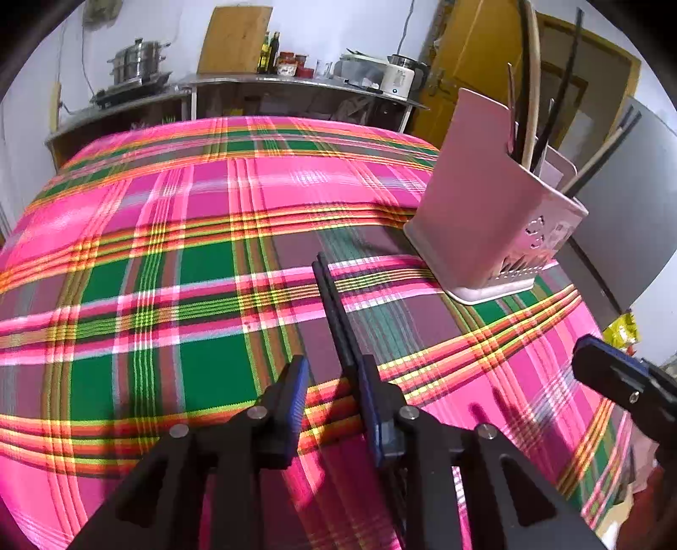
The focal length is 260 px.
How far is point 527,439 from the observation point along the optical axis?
0.393 ft

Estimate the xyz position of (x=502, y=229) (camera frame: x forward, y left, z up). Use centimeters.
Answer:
(13.7, -10.6, 4.2)

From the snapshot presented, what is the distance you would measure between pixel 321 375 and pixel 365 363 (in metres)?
0.03

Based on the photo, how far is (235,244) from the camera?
168 millimetres

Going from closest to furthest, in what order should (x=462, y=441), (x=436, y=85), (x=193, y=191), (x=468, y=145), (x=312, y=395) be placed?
(x=462, y=441), (x=312, y=395), (x=468, y=145), (x=193, y=191), (x=436, y=85)

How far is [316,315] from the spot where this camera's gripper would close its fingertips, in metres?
0.03

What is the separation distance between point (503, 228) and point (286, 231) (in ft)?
0.50

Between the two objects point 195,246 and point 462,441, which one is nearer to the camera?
point 462,441

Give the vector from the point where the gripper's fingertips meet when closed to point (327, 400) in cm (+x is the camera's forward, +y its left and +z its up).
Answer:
(-1.1, 0.4, -1.6)

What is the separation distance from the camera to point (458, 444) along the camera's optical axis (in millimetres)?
64

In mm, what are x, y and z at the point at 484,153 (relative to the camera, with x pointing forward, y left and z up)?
(130, -96, 92)

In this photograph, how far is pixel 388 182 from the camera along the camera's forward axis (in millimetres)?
282

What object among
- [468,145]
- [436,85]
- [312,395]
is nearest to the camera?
[312,395]

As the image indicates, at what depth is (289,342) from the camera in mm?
135

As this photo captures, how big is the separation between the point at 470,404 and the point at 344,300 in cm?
10.2

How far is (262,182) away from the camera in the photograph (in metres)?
0.22

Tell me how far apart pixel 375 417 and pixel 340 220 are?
0.543 ft

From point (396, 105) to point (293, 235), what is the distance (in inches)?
55.76

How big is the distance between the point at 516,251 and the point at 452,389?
10.8 centimetres

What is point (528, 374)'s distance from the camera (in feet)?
0.51

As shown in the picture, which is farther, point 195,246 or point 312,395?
point 195,246

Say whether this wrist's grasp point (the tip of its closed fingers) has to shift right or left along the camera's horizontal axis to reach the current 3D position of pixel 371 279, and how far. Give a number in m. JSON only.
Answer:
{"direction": "right", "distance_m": 0.025}

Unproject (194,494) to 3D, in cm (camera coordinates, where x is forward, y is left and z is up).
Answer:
(4.7, 3.8, -5.3)

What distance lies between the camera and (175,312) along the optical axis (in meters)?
0.13

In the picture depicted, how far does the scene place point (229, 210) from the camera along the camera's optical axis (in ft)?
0.62

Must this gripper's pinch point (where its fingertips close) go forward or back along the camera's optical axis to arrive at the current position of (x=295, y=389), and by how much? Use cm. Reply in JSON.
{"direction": "back", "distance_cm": 3.4}

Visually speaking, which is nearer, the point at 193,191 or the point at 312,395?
the point at 312,395
